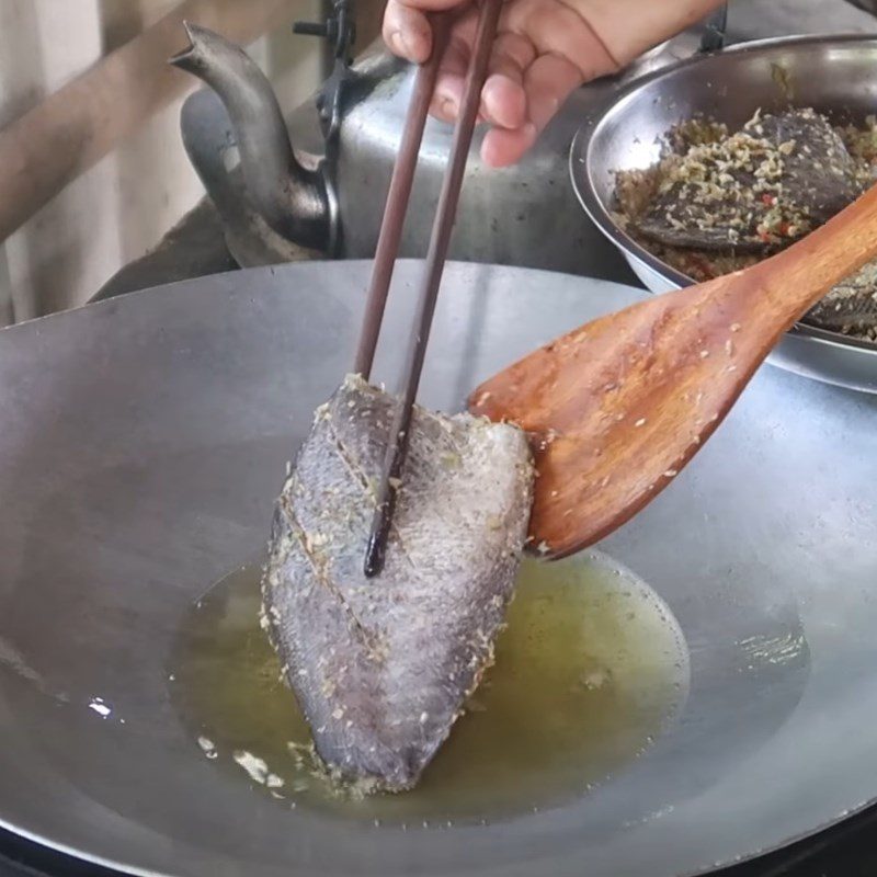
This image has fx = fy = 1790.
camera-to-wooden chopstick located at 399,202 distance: 25.8 inches
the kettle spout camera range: 32.3 inches
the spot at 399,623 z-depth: 23.5 inches
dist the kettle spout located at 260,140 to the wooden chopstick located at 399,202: 7.3 inches
